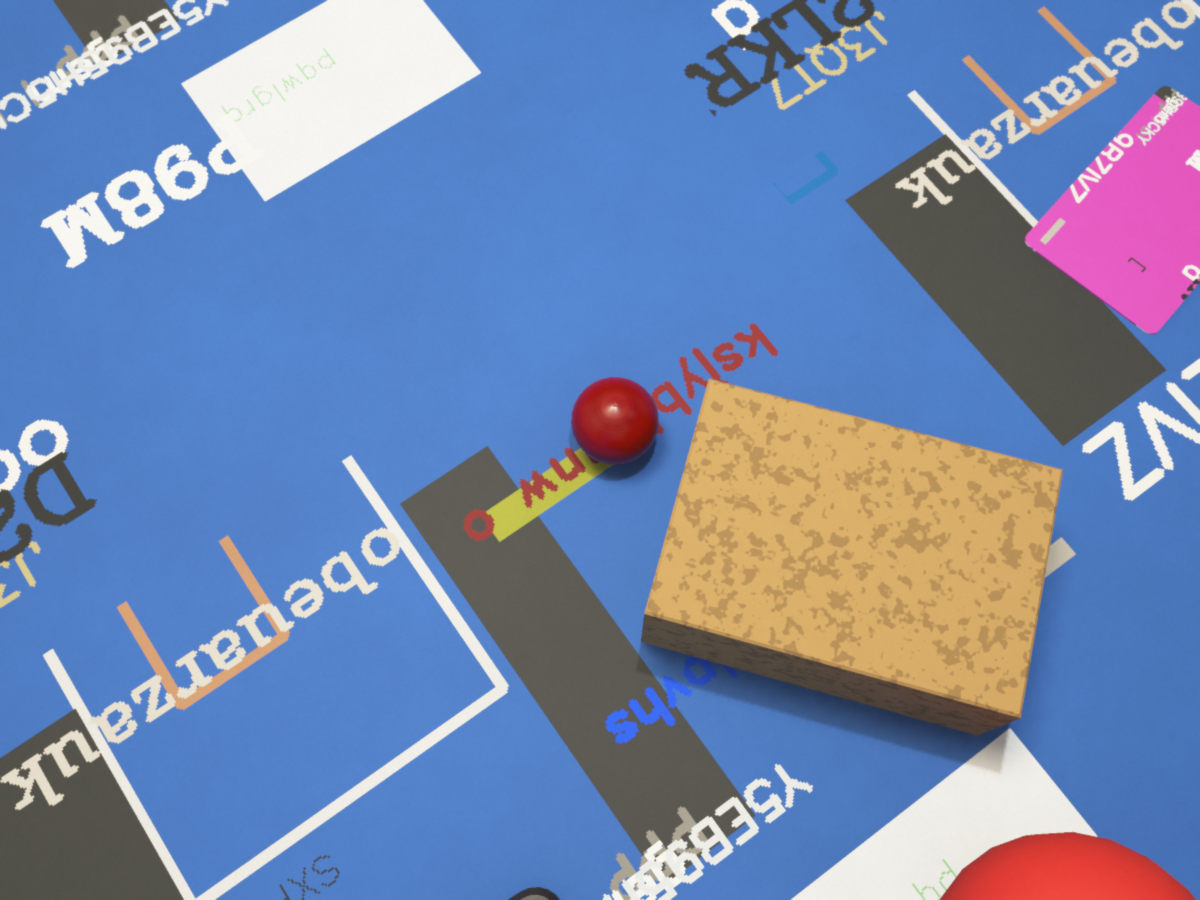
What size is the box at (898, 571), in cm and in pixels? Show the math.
Real span ≈ 10.4 cm
Endpoints: (672, 513), (1039, 607)
Span in pixels = √((1039 - 672)² + (607 - 513)²) = 379 px
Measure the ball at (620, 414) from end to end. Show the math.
Real span ≈ 2.7 cm
Endpoints: (584, 451), (645, 389)
Span in pixels = √((645 - 584)² + (451 - 389)²) = 87 px
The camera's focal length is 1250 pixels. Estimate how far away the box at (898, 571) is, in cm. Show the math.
Distance = focal length × real span / span in pixels = 1250 × 10.4 / 379 = 34.3 cm
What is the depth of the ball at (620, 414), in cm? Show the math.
Distance = focal length × real span / span in pixels = 1250 × 2.7 / 87 = 38.8 cm
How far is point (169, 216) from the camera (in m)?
0.437
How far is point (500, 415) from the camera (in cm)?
41.2
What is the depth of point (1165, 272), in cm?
42.6
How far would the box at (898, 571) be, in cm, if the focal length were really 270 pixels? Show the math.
Distance = focal length × real span / span in pixels = 270 × 10.4 / 379 = 7.4 cm
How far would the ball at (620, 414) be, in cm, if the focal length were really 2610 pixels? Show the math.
Distance = focal length × real span / span in pixels = 2610 × 2.7 / 87 = 81.0 cm
